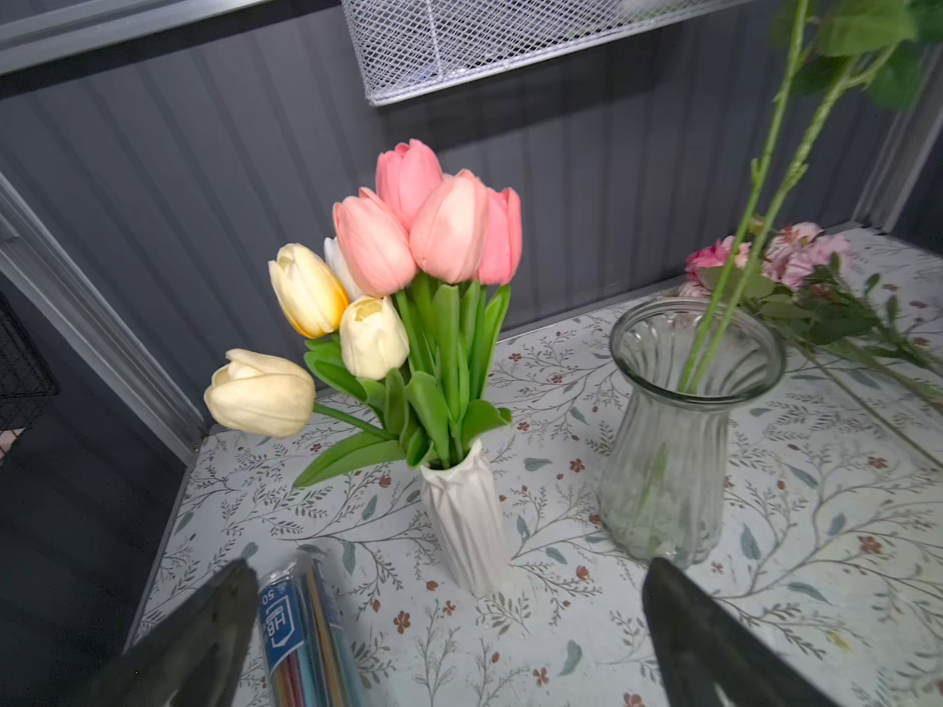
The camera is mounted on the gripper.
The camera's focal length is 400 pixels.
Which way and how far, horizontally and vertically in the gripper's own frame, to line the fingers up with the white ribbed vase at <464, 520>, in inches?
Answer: right by 0.5 in / down by 5.6 in
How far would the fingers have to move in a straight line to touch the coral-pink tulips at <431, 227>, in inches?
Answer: roughly 4.9 in
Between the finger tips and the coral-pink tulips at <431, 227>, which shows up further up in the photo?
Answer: the coral-pink tulips at <431, 227>
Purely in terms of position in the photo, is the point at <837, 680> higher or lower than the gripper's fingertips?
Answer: lower
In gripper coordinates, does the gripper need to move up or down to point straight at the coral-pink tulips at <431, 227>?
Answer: up
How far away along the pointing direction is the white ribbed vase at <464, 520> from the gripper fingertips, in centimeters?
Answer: roughly 14.1 cm
